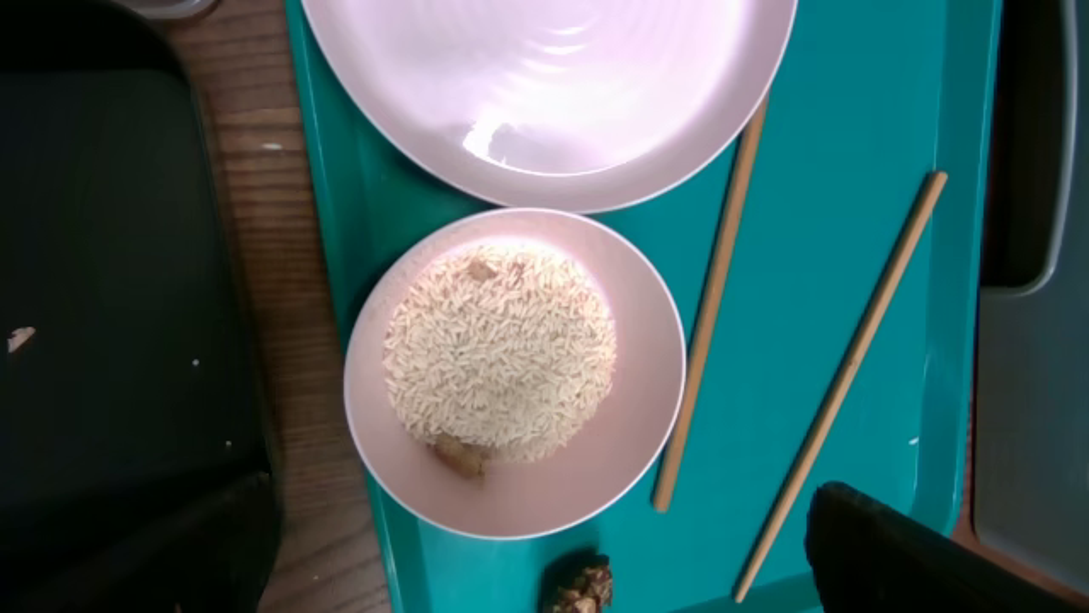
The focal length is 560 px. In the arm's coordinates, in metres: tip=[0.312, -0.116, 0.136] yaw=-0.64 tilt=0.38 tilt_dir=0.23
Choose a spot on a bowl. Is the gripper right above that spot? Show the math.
Bowl: pixel (531, 499)
Spot straight below the gripper: (464, 343)
Error right in the picture ~ 0.023 m
Error up in the picture ~ -0.060 m
Picture right, in the arm's axes = (cos(yaw), sin(yaw)) = (cos(-0.64), sin(-0.64)) = (0.802, -0.597)
Picture up, in the arm's axes = (-sin(yaw), cos(yaw)) = (0.597, 0.802)
Move = error right * picture right + error up * picture up = 0.023 * (0.802, -0.597) + (-0.060) * (0.597, 0.802) = (-0.017, -0.062) m
Target = tip + move = (0.312, -0.116) + (-0.017, -0.062) = (0.295, -0.178) m
Distance to move = sqrt((-0.017)**2 + (-0.062)**2) = 0.064 m
Lined up (within 0.02 m)? 0.064 >= 0.02, so no
